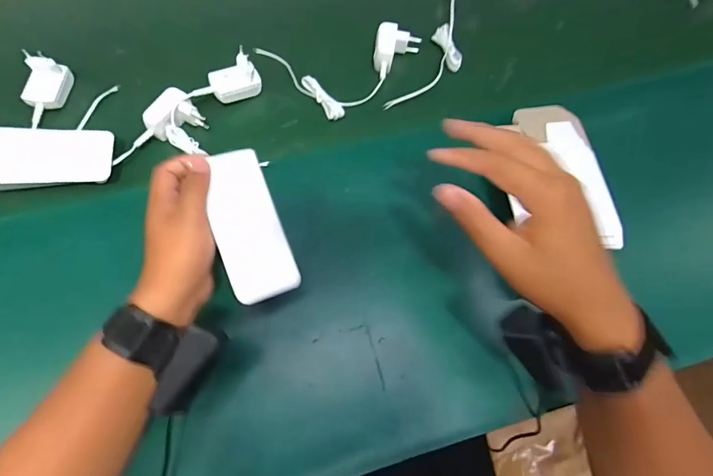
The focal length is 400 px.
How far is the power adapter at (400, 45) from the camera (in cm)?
54.7
